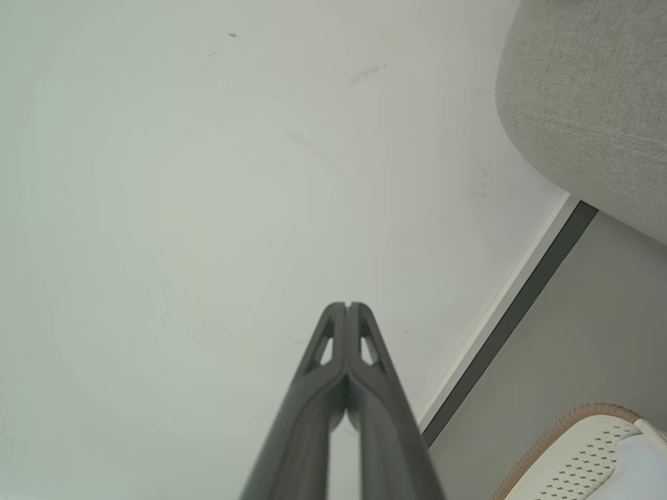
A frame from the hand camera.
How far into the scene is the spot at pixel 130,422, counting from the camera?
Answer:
0.711 meters
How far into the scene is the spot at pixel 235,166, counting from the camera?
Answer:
0.544 meters
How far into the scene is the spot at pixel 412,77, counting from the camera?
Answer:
0.514 meters
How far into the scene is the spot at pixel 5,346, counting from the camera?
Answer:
0.633 meters
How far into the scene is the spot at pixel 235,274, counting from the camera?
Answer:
0.607 meters
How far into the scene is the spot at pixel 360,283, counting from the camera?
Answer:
0.628 meters
